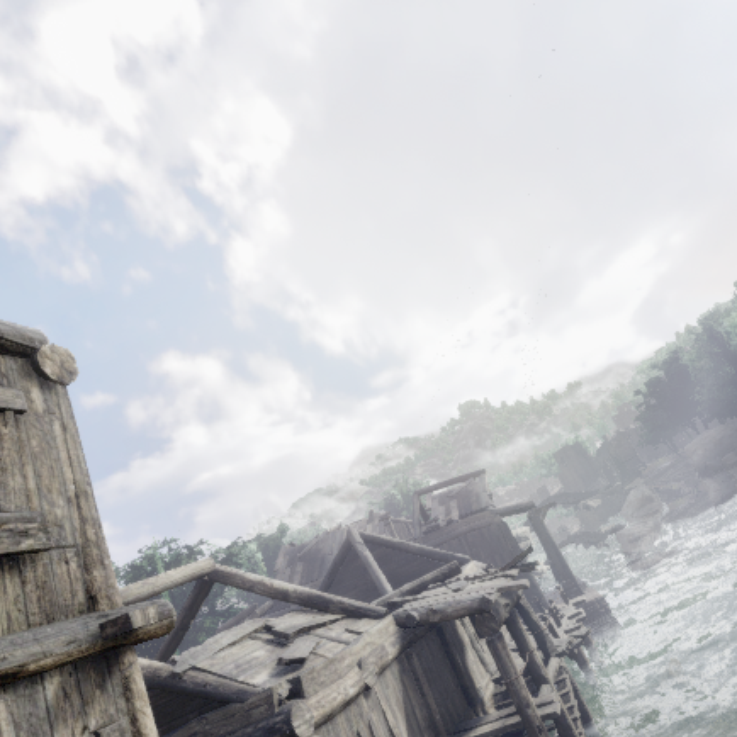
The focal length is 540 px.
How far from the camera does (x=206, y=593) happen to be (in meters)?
15.8

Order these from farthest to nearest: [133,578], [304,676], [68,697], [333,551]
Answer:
[133,578]
[333,551]
[304,676]
[68,697]

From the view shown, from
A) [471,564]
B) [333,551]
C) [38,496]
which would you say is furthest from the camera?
[333,551]

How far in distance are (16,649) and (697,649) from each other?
852 inches

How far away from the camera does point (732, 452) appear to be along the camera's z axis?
48.6m

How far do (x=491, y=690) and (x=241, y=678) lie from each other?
976 centimetres

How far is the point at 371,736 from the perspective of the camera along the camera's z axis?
1081cm

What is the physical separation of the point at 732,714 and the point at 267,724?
12.3 metres

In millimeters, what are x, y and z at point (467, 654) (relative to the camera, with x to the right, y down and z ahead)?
(3134, 8517, 16726)

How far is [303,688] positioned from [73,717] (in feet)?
21.1

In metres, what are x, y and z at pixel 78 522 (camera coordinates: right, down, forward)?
(-2.44, 1.30, 5.12)

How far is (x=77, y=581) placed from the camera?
4869 millimetres

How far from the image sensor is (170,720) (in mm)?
10297

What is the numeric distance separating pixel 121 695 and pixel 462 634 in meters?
14.7

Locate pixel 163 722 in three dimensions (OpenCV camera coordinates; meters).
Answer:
(-3.41, 6.06, 10.35)

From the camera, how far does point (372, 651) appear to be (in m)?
12.3

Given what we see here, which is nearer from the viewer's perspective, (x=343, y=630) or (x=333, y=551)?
(x=343, y=630)

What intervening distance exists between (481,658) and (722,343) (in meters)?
40.4

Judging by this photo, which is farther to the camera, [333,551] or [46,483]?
[333,551]

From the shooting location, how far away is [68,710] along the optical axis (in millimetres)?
4302

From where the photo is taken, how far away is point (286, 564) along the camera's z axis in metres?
36.4

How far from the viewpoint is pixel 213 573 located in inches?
616

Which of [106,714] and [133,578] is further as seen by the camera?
[133,578]
